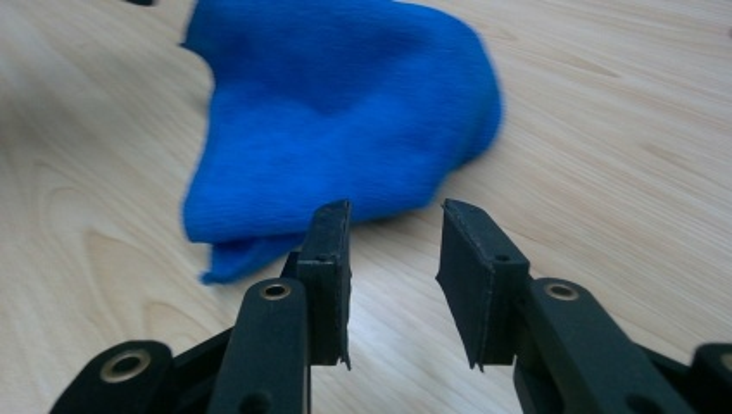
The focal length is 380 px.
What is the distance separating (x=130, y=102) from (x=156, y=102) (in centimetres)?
1.8

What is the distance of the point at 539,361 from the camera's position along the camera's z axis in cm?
6.5

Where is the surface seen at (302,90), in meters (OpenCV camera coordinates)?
(-0.031, -0.058, 0.187)

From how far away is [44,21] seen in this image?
320mm

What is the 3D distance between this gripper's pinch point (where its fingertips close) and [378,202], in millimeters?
46

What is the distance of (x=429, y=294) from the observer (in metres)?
0.154

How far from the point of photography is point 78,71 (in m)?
0.270

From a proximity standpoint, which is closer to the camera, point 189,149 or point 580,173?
point 580,173

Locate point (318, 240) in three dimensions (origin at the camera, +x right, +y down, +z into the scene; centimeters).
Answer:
(-1.0, 0.7, 8.2)

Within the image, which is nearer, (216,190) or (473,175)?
(216,190)

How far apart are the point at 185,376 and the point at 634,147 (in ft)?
0.750

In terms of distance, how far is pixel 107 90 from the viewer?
0.254 metres

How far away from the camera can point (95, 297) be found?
160 millimetres

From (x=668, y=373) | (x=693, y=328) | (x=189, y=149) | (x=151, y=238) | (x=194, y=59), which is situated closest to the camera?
(x=668, y=373)

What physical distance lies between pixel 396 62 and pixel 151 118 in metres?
0.162

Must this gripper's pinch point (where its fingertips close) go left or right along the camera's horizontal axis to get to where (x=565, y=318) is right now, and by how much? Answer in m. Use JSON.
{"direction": "right", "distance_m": 0.024}

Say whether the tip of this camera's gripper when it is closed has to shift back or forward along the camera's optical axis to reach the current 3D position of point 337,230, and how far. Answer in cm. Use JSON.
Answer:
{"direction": "back", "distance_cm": 2.6}

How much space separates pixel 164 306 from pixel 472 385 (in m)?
0.125

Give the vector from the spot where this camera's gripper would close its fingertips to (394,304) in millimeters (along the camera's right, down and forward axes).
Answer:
(3, 33, 40)

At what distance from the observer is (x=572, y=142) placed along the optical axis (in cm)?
20.3

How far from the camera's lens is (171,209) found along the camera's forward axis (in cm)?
18.7

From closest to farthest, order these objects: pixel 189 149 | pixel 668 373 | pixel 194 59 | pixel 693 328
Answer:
pixel 668 373 < pixel 693 328 < pixel 189 149 < pixel 194 59

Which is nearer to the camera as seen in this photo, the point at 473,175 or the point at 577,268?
the point at 577,268

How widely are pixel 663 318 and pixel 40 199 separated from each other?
295 mm

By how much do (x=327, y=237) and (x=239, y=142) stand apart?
119 mm

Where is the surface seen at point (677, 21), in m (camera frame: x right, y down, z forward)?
(0.227, -0.135, 0.272)

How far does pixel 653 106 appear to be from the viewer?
0.715ft
